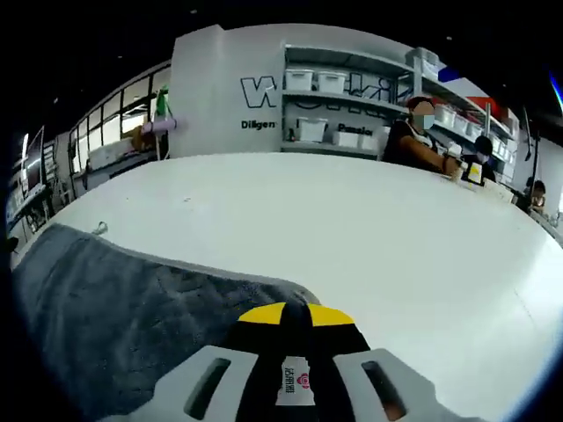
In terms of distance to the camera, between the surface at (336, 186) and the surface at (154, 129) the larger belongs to the surface at (154, 129).
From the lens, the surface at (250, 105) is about 6.9 feet away.
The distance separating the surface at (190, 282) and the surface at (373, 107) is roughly 8.7 feet.
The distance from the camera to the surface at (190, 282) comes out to 0.4 feet.
